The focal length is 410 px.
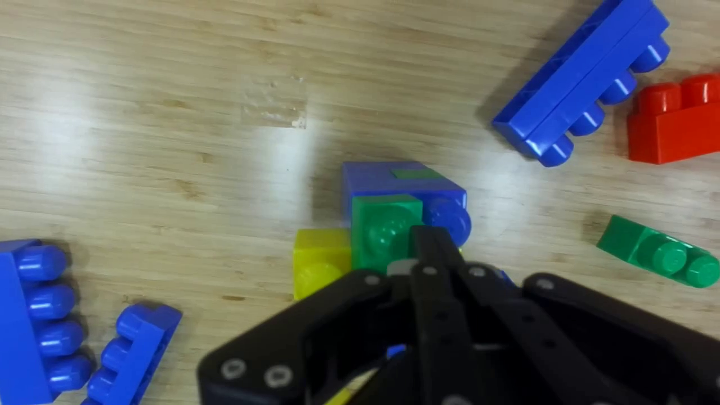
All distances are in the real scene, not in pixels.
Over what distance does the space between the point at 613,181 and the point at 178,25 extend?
35.6cm

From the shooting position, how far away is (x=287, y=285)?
0.342 metres

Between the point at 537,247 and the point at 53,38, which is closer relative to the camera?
the point at 53,38

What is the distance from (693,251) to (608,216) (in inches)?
2.39

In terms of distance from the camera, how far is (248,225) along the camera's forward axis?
32.8 centimetres

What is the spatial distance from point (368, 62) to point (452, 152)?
0.094 m

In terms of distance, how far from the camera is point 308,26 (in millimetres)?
297

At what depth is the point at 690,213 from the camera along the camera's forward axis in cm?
35.0

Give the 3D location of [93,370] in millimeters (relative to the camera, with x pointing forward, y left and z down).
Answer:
(351, 226, 142)

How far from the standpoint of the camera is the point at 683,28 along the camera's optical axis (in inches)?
12.42

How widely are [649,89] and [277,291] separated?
0.326 meters

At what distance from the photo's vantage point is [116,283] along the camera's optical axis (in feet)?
1.091

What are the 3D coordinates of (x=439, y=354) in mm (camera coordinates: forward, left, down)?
(83, -16, 30)

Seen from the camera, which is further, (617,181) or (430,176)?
(617,181)

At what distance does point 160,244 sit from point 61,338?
10.2 cm

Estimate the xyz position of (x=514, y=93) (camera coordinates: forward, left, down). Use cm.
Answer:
(31.7, -11.9, -8.6)

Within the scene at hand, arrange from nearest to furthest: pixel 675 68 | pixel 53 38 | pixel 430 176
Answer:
pixel 430 176 < pixel 53 38 < pixel 675 68

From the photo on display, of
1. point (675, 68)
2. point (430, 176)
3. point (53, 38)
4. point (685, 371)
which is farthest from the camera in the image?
point (675, 68)

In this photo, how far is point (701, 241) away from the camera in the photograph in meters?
0.357

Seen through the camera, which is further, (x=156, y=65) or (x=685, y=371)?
(x=156, y=65)

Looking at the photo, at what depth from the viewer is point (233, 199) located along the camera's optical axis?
0.322 m

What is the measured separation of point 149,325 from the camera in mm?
314

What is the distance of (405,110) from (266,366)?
10.13 inches
